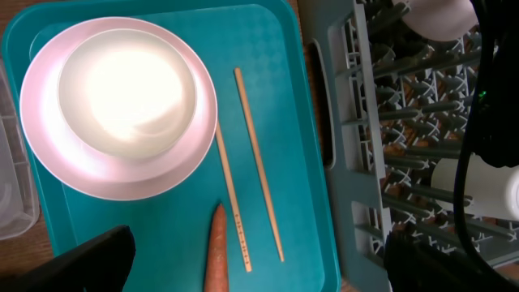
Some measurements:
Gripper's leading side when heading for the carrot, camera view: right or left?
A: left
B: right
Answer: A
In the camera's view, which way, left or right, should the carrot be pushed to move it away from the gripper?
A: left
B: right
Answer: A
